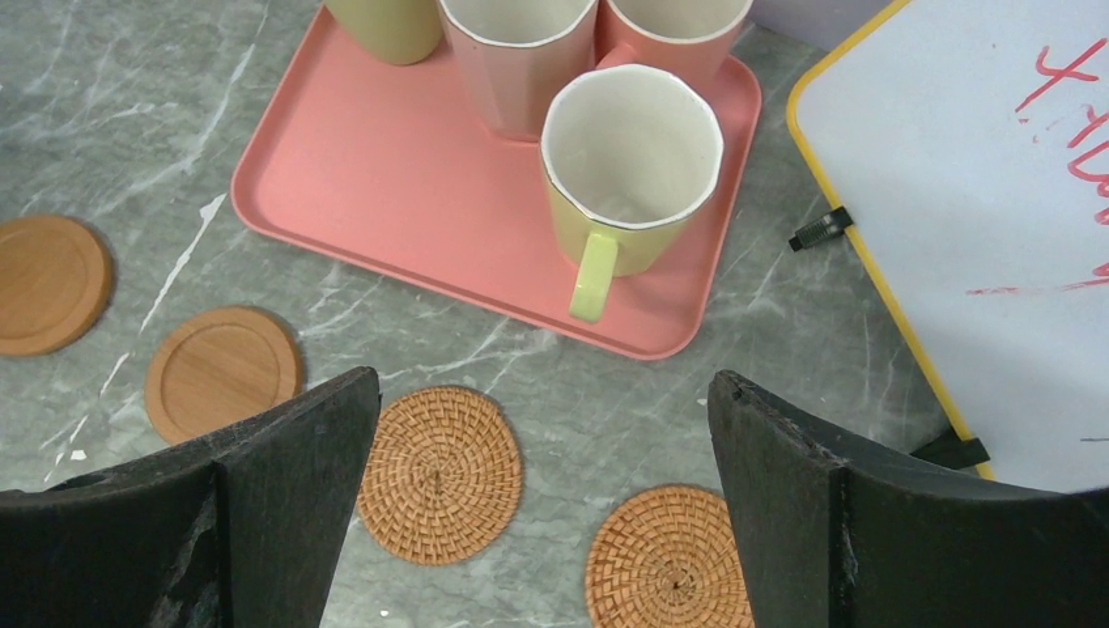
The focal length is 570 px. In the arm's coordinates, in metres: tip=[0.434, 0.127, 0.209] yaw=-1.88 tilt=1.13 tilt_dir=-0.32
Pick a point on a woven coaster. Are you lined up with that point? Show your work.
Woven coaster: pixel (663, 576)
Spot straight below the gripper: (552, 428)
Error right in the image ≈ 0.063 m
Error up in the image ≈ -0.082 m
Image right, in the arm's axes = (cos(yaw), sin(yaw)) = (cos(-1.88), sin(-1.88)) = (-0.304, -0.953)
Image up, in the arm's axes = (-sin(yaw), cos(yaw)) = (0.953, -0.304)
Move = error right · image right + error up · image up = 0.063 · (-0.304, -0.953) + (-0.082) · (0.953, -0.304) = (-0.097, -0.035) m
New position = tip + move = (0.434, 0.127) + (-0.097, -0.035) = (0.337, 0.092) m
Length of the move = √((-0.097)² + (-0.035)²) = 0.103 m
Lined up (within 0.02 m)? 0.103 ≥ 0.02, so no
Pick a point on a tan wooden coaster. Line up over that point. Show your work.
Tan wooden coaster: pixel (445, 470)
Spot straight below the gripper: (552, 428)
Error right in the image ≈ -0.062 m
Error up in the image ≈ -0.024 m
Image right, in the arm's axes = (cos(yaw), sin(yaw)) = (cos(-1.88), sin(-1.88)) = (-0.304, -0.953)
Image up, in the arm's axes = (-sin(yaw), cos(yaw)) = (0.953, -0.304)
Move = error right · image right + error up · image up = -0.062 · (-0.304, -0.953) + (-0.024) · (0.953, -0.304) = (-0.004, 0.066) m
New position = tip + move = (0.434, 0.127) + (-0.004, 0.066) = (0.430, 0.193) m
Length of the move = √((-0.004)² + 0.066²) = 0.066 m
Lined up before moving (within 0.02 m)? 0.066 ≥ 0.02, so no
